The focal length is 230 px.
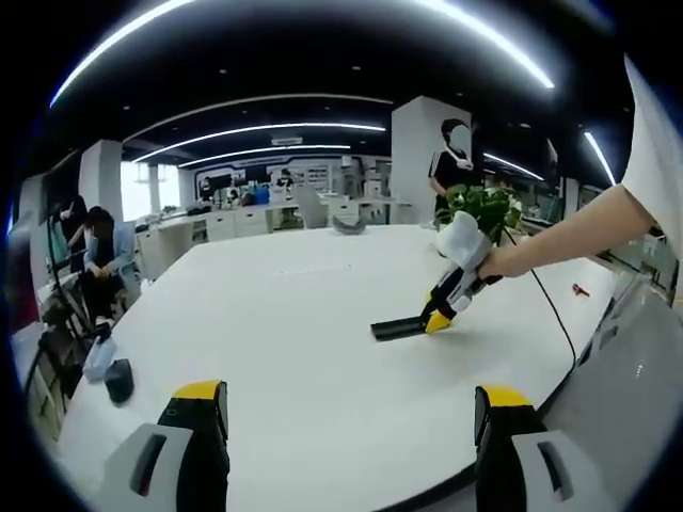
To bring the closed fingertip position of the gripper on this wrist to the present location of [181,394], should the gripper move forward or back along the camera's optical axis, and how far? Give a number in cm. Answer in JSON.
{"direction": "back", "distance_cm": 5.3}

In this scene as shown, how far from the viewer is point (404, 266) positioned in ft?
2.20

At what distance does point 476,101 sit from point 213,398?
3746 millimetres

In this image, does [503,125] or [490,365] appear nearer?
[490,365]

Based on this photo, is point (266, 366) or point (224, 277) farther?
point (224, 277)

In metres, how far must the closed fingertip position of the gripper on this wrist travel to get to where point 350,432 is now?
0.15

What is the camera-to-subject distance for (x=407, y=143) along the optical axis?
2916 millimetres

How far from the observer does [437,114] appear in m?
2.41

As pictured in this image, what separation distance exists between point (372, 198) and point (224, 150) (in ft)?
13.61

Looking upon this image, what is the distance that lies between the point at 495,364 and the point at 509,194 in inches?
28.08

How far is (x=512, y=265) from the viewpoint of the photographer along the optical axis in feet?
0.90

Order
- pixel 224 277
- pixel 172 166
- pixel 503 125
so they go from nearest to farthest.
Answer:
pixel 224 277, pixel 503 125, pixel 172 166

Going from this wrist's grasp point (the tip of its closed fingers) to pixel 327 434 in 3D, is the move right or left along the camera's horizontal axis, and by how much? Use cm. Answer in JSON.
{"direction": "left", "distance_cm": 2.6}

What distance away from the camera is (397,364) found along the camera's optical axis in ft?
1.02

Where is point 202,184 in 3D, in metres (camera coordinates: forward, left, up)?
(4.432, 3.801, 2.314)

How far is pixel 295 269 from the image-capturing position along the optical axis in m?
0.65

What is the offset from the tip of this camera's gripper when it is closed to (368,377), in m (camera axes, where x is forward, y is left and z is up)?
(0.164, -0.025, -0.089)

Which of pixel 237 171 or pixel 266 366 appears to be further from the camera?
pixel 237 171

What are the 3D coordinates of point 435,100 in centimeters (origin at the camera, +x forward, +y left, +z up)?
(231.4, -117.5, 246.7)

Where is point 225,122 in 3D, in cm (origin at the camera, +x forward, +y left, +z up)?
(312.4, 248.1, 299.8)

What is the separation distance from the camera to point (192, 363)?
28.0 cm

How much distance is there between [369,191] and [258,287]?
332.6 cm

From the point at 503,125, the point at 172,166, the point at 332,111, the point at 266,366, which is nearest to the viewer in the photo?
the point at 266,366

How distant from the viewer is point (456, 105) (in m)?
2.35

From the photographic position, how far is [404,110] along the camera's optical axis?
271.5cm

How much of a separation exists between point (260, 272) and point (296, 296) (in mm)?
201

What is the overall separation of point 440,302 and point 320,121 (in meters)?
4.68
